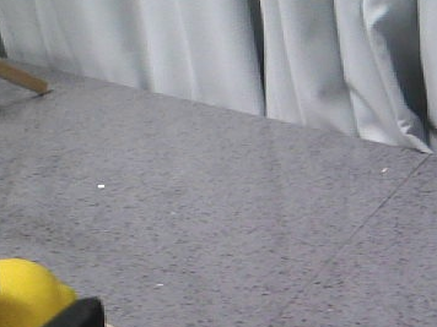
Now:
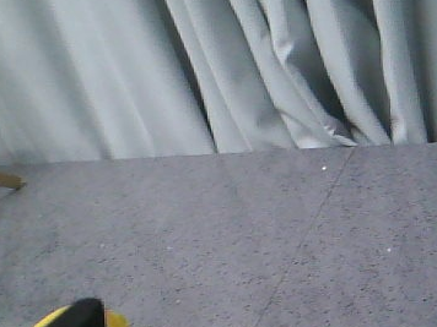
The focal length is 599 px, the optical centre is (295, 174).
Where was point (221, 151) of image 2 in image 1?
[270, 115]
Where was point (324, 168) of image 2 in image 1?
[385, 170]
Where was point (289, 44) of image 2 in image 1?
[382, 6]
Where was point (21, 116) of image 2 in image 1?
[65, 16]
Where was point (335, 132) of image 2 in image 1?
[409, 131]
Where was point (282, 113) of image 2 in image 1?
[352, 89]
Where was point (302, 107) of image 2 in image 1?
[379, 89]
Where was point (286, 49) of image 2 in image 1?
[377, 12]
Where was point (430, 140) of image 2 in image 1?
out of view
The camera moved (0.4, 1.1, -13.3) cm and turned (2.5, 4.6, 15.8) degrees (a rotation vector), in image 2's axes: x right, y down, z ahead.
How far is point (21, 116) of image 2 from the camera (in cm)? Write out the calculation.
Same point in image 1: (65, 16)
Lens distortion: small
Corrected for the turn = (65, 16) rotated by (-2.5, -4.6, -15.8) degrees = (-22, 115)
Disparity in x = -22 - 21 = -43 px
Pixels from centre = -22 - 295 = -317 px
Depth = (focal length × move right - pixels from centre × move ahead) / disparity = (599 × 0.4 - (-317) × (-13.3)) / (-43) = (239.6 - 4216.1) / (-43) = -3976.5 / (-43) = 92.5 cm
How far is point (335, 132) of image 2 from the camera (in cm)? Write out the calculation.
Same point in image 1: (409, 131)
Lens distortion: small
Corrected for the turn = (409, 131) rotated by (-2.5, -4.6, -15.8) degrees = (348, 135)
Disparity in x = 348 - 335 = 13 px
Pixels from centre = 348 - 295 = 53 px
Depth = (focal length × move right - pixels from centre × move ahead) / disparity = (599 × 0.4 - 53 × (-13.3)) / 13 = (239.6 - (-704.9)) / 13 = 944.5 / 13 = 72.7 cm
